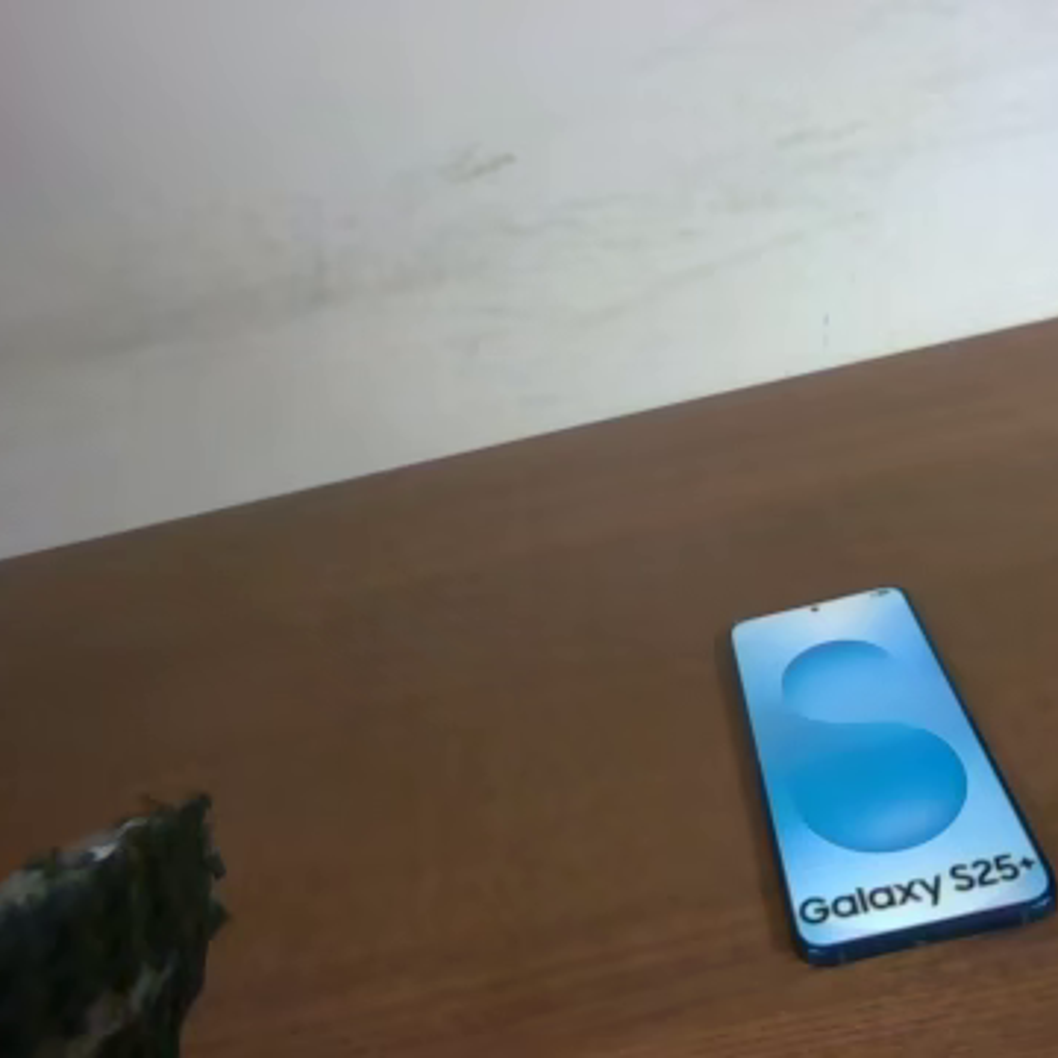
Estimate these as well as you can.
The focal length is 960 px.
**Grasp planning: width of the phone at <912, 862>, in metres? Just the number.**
0.074

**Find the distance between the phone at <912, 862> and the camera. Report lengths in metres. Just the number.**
0.279

